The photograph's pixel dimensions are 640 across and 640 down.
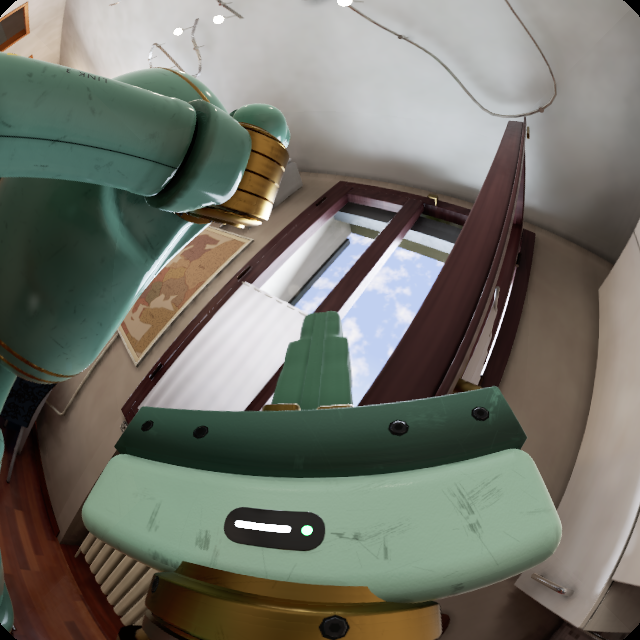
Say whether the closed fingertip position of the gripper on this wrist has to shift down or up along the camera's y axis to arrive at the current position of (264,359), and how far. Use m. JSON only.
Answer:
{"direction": "down", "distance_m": 0.123}

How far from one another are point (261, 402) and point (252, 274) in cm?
57.1

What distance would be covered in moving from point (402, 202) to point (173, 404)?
1316 millimetres

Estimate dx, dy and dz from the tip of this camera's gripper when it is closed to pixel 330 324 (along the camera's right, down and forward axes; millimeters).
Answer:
(3, -2, -21)

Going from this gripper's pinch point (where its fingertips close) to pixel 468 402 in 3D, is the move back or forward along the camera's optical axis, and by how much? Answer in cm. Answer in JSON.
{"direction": "back", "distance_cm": 9.6}

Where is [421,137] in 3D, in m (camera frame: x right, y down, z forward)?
(0.486, -0.873, 0.998)

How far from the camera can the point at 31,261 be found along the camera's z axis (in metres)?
0.147

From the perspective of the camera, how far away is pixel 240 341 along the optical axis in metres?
0.903

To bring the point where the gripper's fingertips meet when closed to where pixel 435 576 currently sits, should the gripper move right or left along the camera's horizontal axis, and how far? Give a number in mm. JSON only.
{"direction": "right", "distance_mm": 16}

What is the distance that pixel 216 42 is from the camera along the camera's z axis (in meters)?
0.963

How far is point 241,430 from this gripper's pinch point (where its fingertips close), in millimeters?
97

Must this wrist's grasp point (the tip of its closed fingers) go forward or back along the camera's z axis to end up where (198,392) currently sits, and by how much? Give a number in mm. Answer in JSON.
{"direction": "forward", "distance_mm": 674}

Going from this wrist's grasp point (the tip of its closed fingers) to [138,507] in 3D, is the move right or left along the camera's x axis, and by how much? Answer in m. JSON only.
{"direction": "left", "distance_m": 0.043}

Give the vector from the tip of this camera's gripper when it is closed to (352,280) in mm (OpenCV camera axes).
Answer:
(115, -147, 793)

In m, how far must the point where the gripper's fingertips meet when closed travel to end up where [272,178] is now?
0.168

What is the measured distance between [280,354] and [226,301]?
388 mm

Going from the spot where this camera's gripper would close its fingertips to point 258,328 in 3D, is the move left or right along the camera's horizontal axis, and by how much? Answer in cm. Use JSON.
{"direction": "left", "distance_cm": 22.0}

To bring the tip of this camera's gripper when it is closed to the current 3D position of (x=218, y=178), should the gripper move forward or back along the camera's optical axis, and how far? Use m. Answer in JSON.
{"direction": "forward", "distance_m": 0.028}

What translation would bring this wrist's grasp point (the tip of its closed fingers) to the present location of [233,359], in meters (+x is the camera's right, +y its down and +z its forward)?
(-0.299, 0.131, 0.720)

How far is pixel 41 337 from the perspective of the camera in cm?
18.3
